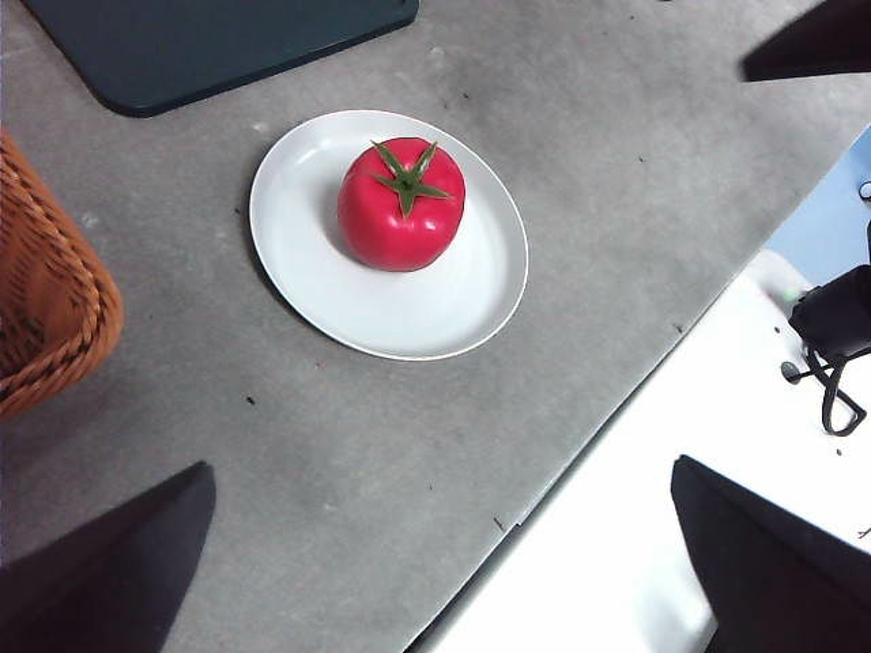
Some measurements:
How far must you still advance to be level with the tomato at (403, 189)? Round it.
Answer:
about 26 cm
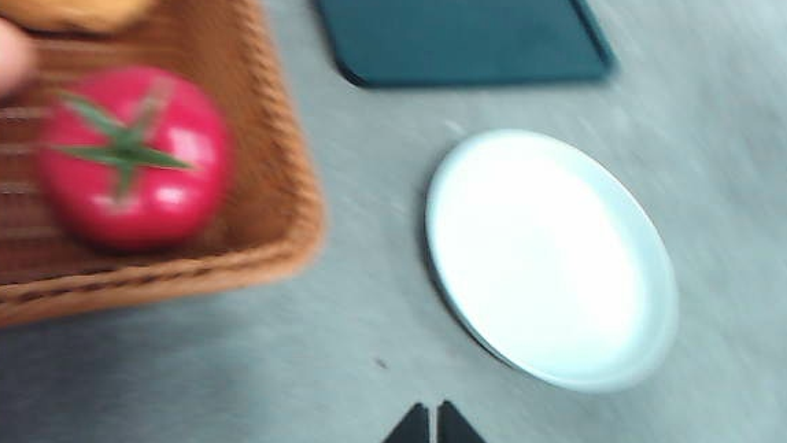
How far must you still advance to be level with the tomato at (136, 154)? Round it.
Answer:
about 15 cm
